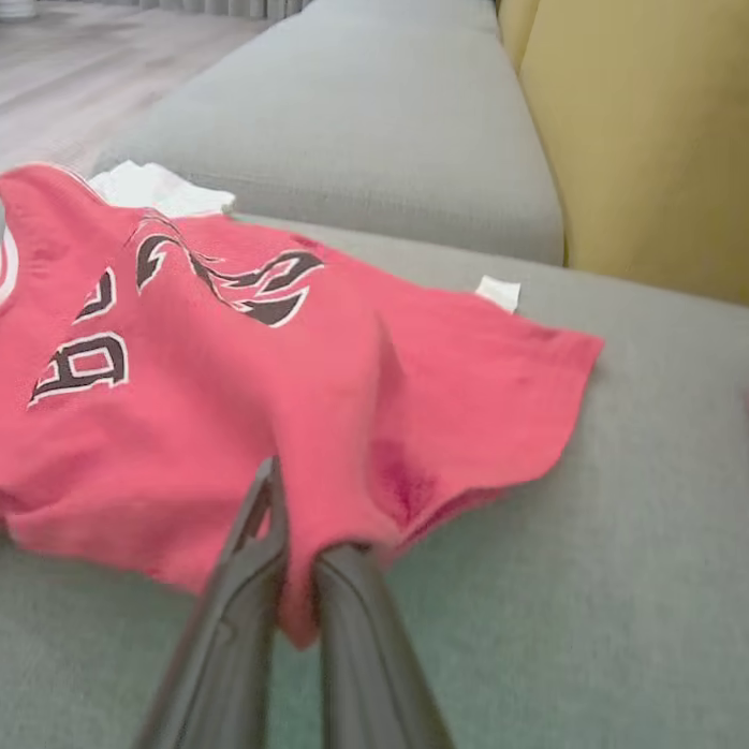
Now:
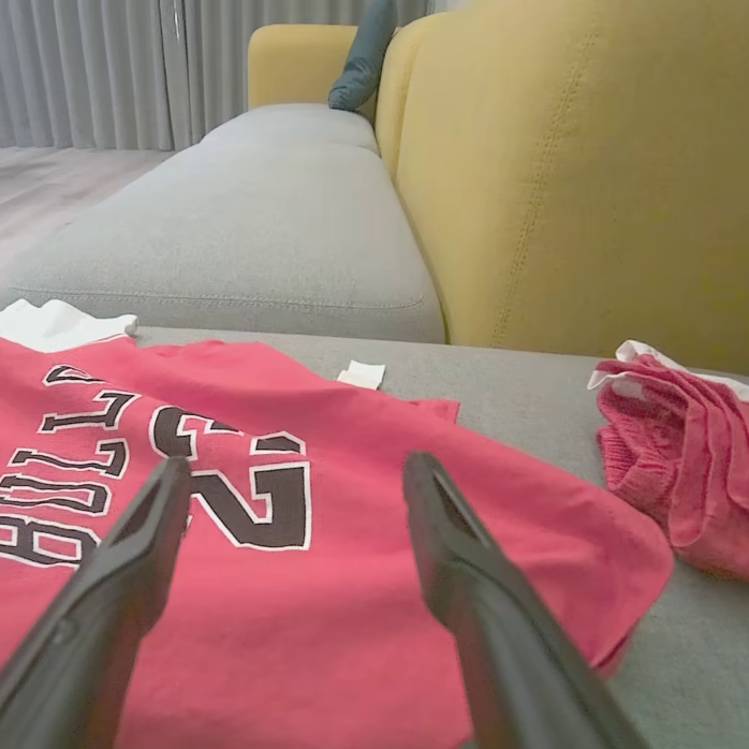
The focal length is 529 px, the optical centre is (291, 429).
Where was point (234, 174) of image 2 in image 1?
[346, 51]
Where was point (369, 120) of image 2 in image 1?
[493, 2]
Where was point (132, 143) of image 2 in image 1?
[222, 7]
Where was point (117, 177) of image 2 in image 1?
[205, 46]
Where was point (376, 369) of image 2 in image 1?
[510, 289]
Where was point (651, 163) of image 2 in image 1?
out of view
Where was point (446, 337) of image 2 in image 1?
[566, 259]
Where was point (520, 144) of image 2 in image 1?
[708, 46]
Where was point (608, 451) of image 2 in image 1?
out of view
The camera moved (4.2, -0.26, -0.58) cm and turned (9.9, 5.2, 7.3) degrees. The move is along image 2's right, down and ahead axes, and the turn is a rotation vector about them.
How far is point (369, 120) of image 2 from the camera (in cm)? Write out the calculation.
Same point in image 1: (493, 2)
Lens distortion: too large to triangulate
Depth ≈ 216.0 cm
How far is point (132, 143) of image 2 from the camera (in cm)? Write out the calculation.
Same point in image 1: (222, 7)
Lens distortion: too large to triangulate
Depth ≈ 349.2 cm
